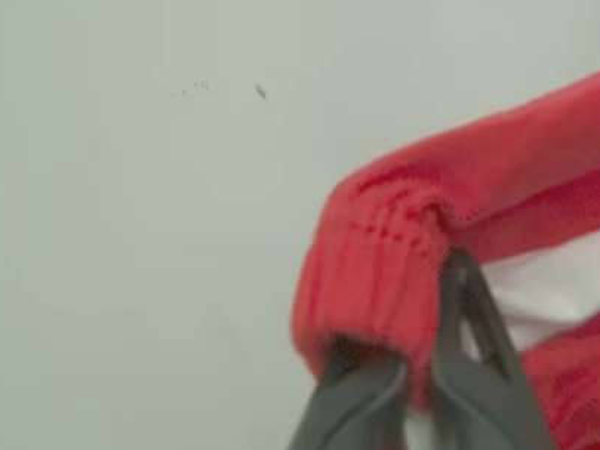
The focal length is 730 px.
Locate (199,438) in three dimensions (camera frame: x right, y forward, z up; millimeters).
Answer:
(-58, 439, -125)

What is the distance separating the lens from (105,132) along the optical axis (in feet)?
1.264

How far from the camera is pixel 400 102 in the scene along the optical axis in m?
0.440

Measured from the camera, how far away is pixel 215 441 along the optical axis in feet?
1.454

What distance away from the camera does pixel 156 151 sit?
1.300ft

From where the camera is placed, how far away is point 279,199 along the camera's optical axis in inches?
16.76

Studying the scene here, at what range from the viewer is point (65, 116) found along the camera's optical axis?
0.378 meters

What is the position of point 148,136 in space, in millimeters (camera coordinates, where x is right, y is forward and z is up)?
(-78, 393, 47)

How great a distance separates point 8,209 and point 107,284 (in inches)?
2.45

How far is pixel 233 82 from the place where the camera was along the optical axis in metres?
0.403

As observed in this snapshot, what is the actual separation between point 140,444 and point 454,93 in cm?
28.0

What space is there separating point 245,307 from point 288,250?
4.1 centimetres

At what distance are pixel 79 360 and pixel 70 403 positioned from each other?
0.080 ft

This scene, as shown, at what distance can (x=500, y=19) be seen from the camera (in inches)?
17.82

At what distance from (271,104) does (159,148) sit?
0.066 m

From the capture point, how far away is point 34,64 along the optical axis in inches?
14.51

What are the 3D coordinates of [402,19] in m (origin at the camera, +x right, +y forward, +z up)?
(0.061, 0.430, 0.124)
